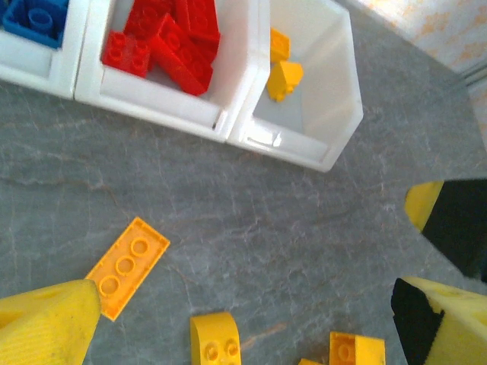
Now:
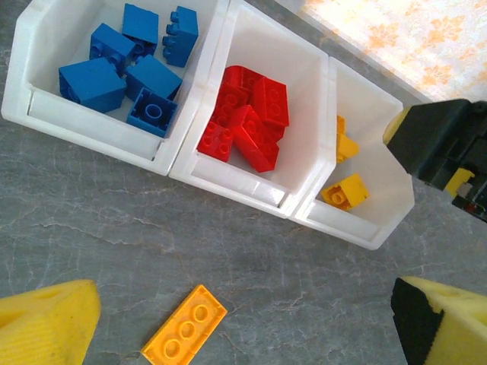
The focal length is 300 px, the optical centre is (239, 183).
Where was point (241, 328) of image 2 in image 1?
[191, 260]
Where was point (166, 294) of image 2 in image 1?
[99, 232]
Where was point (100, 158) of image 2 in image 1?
out of view
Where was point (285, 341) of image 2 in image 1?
[242, 268]
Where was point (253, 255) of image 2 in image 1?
[198, 185]
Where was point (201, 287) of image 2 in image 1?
[137, 220]
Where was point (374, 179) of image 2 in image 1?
[324, 95]
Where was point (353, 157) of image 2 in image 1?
[303, 78]
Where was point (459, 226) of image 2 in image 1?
[418, 143]
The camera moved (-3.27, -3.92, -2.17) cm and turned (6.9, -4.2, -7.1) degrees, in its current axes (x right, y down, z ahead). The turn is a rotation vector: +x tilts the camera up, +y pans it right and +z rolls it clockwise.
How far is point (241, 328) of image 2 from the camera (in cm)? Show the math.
Same point in image 1: (191, 260)
Lens distortion: small
Corrected for the turn = (191, 260) rotated by (-6.9, 4.2, 7.1) degrees = (200, 293)
Shift in x = 200 − 241 = -41 px
Pixels from centre = 200 − 239 = -39 px
Depth = (focal length × move right − pixels from centre × move ahead) ÷ shift = (300 × (-3.27) − (-39) × (-2.17)) ÷ (-41) = (-981 − 84.63) ÷ (-41) = -1065.63 ÷ (-41) = 26.0 cm
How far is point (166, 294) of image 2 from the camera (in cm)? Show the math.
Same point in image 1: (99, 232)
Lens distortion: small
Corrected for the turn = (99, 232) rotated by (-6.9, 4.2, 7.1) degrees = (115, 251)
Shift in x = 115 − 166 = -51 px
Pixels from centre = 115 − 239 = -124 px
Depth = (focal length × move right − pixels from centre × move ahead) ÷ shift = (300 × (-3.27) − (-124) × (-2.17)) ÷ (-51) = (-981 − 269.08) ÷ (-51) = -1250.08 ÷ (-51) = 24.5 cm
